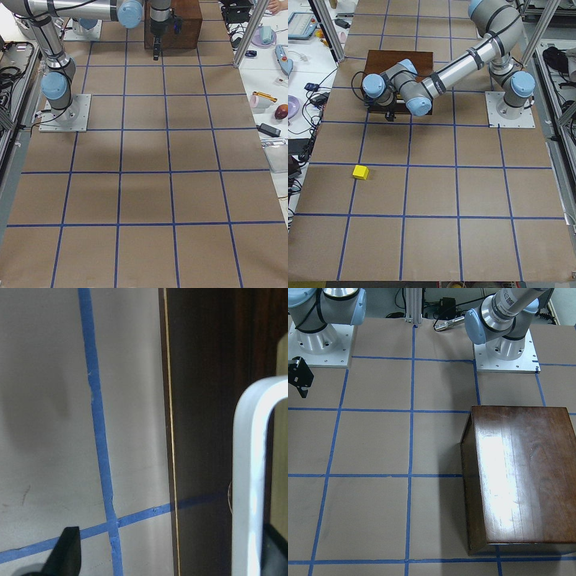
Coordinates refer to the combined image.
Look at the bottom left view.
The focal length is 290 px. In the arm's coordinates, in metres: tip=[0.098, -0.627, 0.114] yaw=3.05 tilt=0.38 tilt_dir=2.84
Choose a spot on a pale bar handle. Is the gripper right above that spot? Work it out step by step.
Pale bar handle: pixel (251, 484)
Where the gripper would land: (112, 469)
Error right in the image ≈ 0.021 m
Error up in the image ≈ 0.039 m, after correcting for the viewing angle (in raw pixels, the point is below the landing spot)
Image right, in the arm's axes = (cos(yaw), sin(yaw)) = (cos(3.05), sin(3.05)) = (-0.996, 0.091)
Image up, in the arm's axes = (-sin(yaw), cos(yaw)) = (-0.091, -0.996)
Move = error right * image right + error up * image up = 0.021 * (-0.996, 0.091) + 0.039 * (-0.091, -0.996) = (-0.024, -0.037) m
New position = tip + move = (0.098, -0.627) + (-0.024, -0.037) = (0.074, -0.664) m
Length of the move = sqrt((-0.024)^2 + (-0.037)^2) = 0.044 m
Lined up (within 0.02 m)? 0.044 >= 0.02, so no
